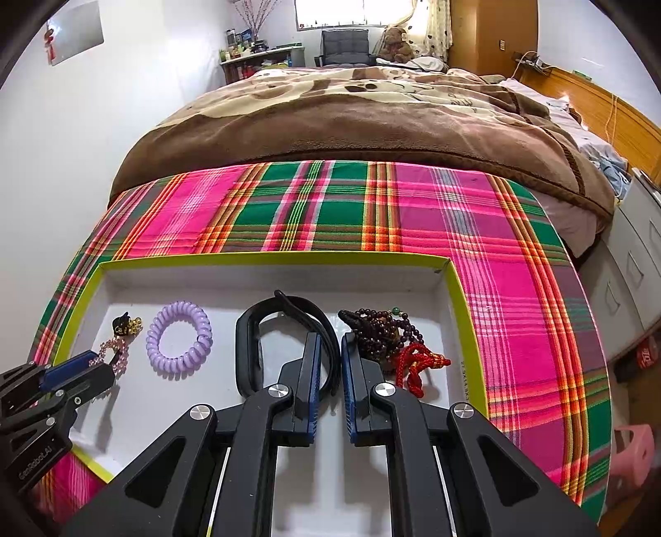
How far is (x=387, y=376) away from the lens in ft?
0.40

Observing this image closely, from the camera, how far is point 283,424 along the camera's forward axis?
6.7cm

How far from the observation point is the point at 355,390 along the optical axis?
0.268 ft

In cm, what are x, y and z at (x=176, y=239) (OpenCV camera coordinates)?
(-14.7, -3.6, 21.3)

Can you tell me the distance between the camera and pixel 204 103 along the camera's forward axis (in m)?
0.69

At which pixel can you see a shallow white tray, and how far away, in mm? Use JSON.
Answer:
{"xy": [453, 298], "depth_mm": 125}

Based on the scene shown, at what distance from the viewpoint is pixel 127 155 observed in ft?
1.88

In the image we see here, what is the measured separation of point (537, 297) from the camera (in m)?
0.14

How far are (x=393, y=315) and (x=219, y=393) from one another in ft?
0.35

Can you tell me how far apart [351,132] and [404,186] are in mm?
366

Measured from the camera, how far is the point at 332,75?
0.90 meters

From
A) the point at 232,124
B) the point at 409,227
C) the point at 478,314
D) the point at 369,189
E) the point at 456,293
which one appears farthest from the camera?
the point at 232,124

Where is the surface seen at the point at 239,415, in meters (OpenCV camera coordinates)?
(-0.027, 0.042, 0.065)

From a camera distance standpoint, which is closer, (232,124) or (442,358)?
(442,358)

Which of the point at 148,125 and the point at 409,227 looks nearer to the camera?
the point at 409,227

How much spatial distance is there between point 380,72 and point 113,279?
1297mm

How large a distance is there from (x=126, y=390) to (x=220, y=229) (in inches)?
6.19

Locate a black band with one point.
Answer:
[250, 335]

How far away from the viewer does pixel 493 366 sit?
121mm
